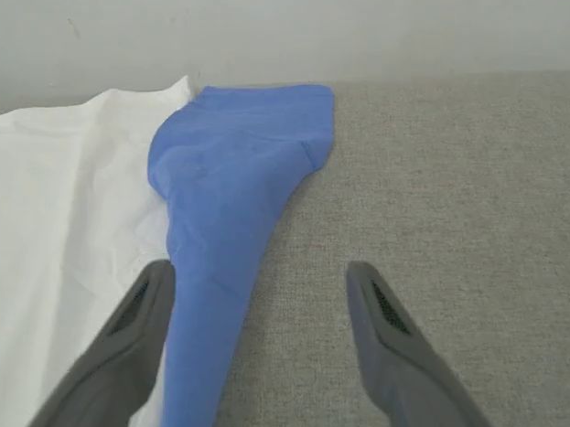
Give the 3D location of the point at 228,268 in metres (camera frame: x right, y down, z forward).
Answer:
(-0.025, 0.025, 0.199)

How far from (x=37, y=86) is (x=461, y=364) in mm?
537

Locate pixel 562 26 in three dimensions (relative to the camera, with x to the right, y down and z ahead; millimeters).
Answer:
(275, -186, 457)

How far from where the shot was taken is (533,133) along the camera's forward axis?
0.297m

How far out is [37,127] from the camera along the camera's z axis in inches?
12.85

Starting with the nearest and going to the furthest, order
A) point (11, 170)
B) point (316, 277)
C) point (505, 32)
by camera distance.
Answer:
point (316, 277) < point (11, 170) < point (505, 32)

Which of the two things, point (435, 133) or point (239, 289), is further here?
point (435, 133)

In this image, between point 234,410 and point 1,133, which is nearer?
point 234,410

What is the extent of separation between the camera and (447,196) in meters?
0.257

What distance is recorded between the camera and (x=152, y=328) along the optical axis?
8.5 centimetres

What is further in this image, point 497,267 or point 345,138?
point 345,138

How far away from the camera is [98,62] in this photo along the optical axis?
1.621ft

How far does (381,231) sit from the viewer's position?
0.239m

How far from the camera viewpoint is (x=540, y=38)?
0.468 m

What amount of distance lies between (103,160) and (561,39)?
0.460 meters

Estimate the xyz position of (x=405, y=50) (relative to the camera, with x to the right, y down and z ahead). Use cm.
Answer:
(12.6, -17.0, 47.9)

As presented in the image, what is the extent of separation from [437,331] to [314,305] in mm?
55

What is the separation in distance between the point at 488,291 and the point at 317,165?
11.7cm

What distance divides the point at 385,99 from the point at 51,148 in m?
0.242

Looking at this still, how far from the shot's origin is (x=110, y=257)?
23.2cm

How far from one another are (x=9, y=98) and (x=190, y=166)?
421 mm

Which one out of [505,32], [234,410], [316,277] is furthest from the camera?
[505,32]

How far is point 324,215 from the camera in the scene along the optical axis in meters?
0.248
